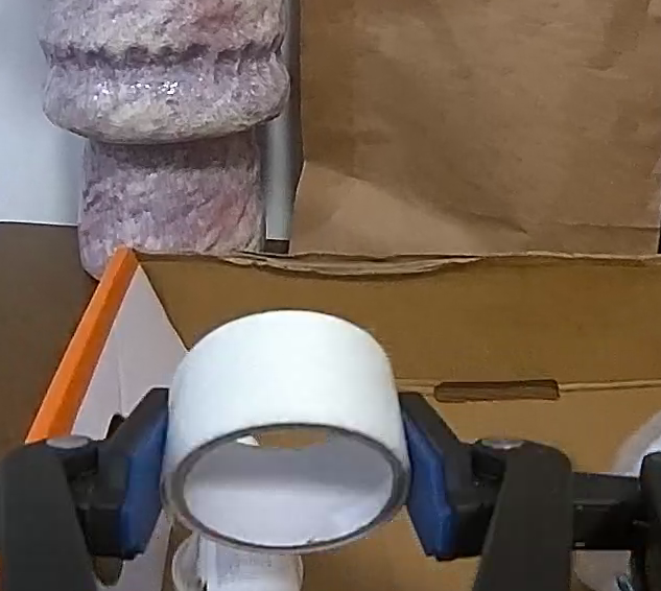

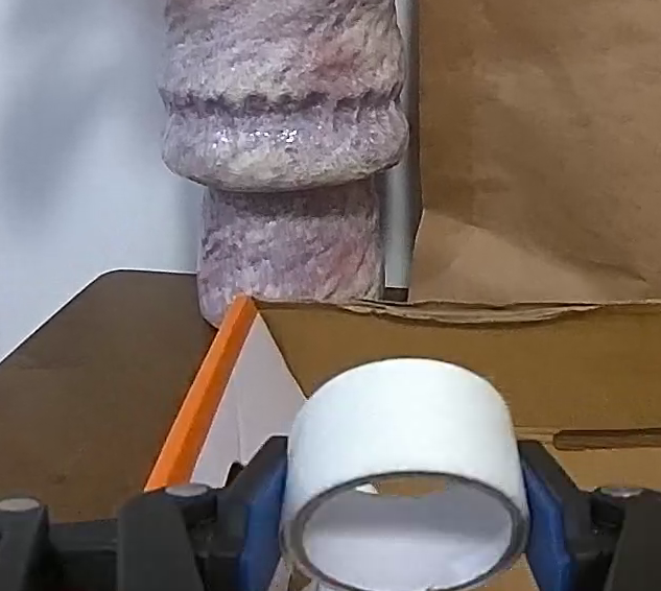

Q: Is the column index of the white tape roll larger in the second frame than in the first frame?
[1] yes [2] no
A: 1
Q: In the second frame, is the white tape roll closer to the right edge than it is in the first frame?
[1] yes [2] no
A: 1
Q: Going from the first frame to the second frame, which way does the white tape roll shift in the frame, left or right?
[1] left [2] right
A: 2
